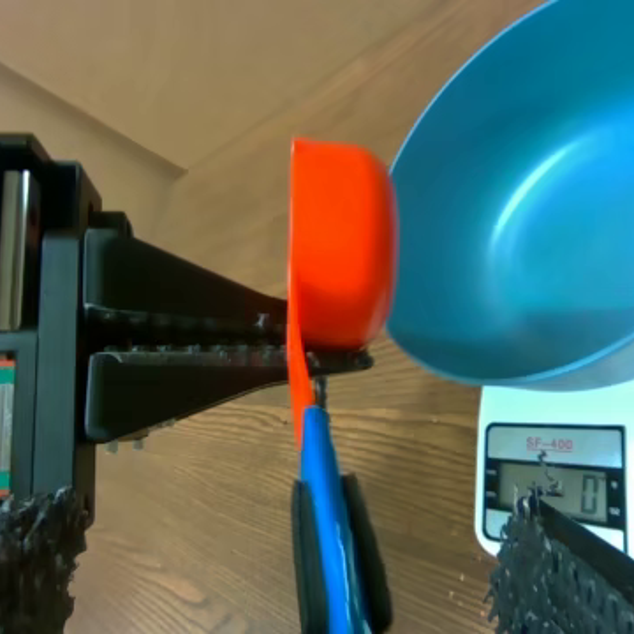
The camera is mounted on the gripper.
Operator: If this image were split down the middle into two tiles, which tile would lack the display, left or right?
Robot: left
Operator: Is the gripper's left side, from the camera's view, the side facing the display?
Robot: no
